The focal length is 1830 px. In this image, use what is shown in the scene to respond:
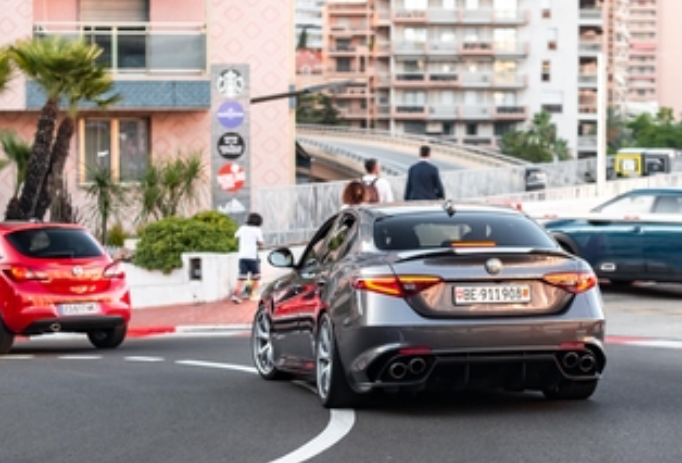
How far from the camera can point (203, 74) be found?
43.1 meters

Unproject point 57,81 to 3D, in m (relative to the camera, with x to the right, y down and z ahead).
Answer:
(-4.82, -2.55, 31.61)

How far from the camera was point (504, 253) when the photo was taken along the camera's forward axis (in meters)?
12.8

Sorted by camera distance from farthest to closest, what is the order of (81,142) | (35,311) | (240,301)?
(81,142), (240,301), (35,311)

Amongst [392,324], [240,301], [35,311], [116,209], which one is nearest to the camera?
[392,324]

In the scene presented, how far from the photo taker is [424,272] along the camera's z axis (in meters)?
12.6

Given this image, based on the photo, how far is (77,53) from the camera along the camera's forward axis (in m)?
31.4

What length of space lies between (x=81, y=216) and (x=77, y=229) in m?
19.3

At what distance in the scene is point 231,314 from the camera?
2792cm

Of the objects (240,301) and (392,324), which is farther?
(240,301)

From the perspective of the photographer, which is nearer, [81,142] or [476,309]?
[476,309]

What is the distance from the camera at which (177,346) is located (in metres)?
21.9

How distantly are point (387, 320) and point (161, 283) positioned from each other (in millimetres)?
18862

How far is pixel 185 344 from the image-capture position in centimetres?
2232

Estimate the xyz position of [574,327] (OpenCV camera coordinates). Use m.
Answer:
(1.64, 0.67, 12.72)

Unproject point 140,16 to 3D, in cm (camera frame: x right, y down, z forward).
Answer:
(-481, -516, 4449)

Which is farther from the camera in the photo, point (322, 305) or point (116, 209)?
point (116, 209)

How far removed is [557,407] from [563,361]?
48 cm

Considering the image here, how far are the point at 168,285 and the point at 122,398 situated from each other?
16.6 meters

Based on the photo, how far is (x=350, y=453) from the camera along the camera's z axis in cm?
1092

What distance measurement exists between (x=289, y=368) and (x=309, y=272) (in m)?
0.90

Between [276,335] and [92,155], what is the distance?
2960 cm

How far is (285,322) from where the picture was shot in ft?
48.5
